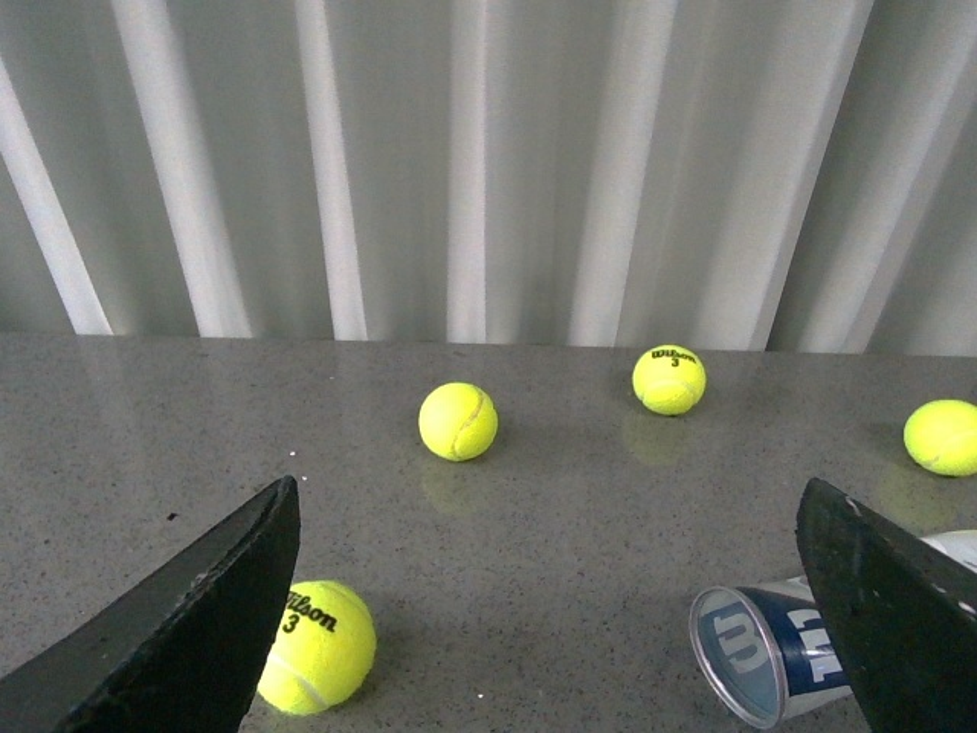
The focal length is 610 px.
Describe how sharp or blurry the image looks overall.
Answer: Mostly sharp
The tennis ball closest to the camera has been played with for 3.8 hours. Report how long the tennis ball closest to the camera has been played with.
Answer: 3.8 hours
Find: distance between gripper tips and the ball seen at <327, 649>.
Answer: Around 258mm.
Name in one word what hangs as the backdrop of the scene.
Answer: Curtain
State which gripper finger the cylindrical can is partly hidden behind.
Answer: The right finger
